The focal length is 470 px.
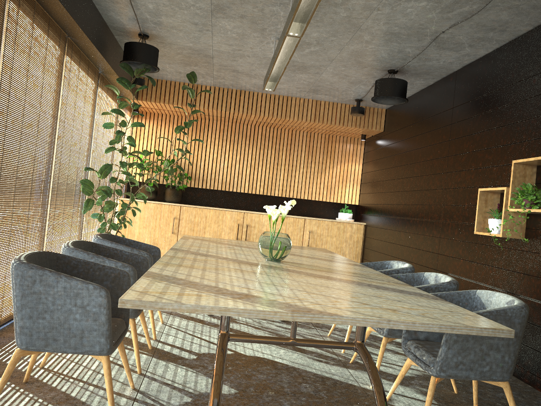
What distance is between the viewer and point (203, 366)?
12.9 ft

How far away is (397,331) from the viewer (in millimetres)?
3861

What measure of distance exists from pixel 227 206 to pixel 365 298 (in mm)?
7495

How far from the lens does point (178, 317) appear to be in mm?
5434

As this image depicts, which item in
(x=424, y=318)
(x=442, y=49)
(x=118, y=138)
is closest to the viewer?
(x=424, y=318)

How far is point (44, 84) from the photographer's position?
477 centimetres

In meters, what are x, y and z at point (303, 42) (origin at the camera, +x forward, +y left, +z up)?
(5.89, -0.41, 2.02)

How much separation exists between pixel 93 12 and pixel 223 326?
429 cm

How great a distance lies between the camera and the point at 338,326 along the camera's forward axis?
5835 mm

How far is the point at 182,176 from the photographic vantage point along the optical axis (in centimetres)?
934

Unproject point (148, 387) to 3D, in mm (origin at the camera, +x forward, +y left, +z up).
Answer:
(3387, 880, -1331)

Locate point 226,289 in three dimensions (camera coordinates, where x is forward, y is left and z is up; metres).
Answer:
(2.47, 0.23, -0.46)

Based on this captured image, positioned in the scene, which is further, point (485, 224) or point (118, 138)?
point (118, 138)

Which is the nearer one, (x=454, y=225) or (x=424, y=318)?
(x=424, y=318)

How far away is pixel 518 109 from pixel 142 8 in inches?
168

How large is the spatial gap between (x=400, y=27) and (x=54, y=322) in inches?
176

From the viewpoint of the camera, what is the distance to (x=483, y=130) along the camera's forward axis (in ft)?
18.2

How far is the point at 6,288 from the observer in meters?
4.39

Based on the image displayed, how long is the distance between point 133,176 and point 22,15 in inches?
166

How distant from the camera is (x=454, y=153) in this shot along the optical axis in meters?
6.16

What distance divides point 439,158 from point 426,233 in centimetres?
109

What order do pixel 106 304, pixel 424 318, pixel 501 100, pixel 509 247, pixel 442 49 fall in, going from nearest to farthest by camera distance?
1. pixel 424 318
2. pixel 106 304
3. pixel 509 247
4. pixel 501 100
5. pixel 442 49

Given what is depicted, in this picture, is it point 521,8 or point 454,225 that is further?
point 454,225
